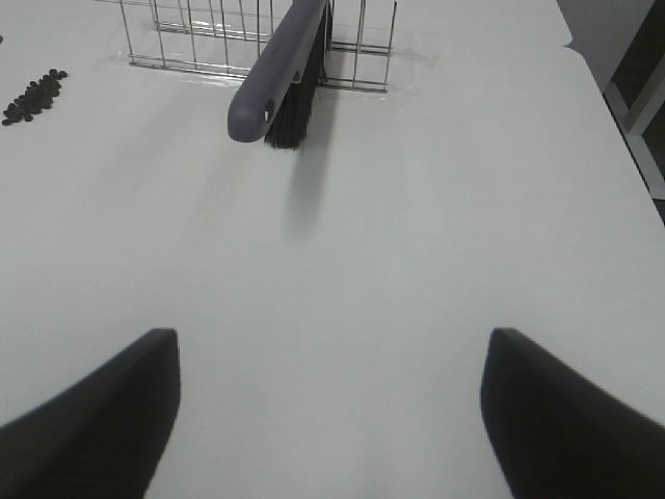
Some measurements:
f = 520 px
* **the brush handle at [281, 64] left or right of hand:** left
* **the brush handle at [281, 64] z-depth:** 40.4 centimetres
* **Image up/down needed from the gripper's centerline for the brush handle at [281, 64]:** up
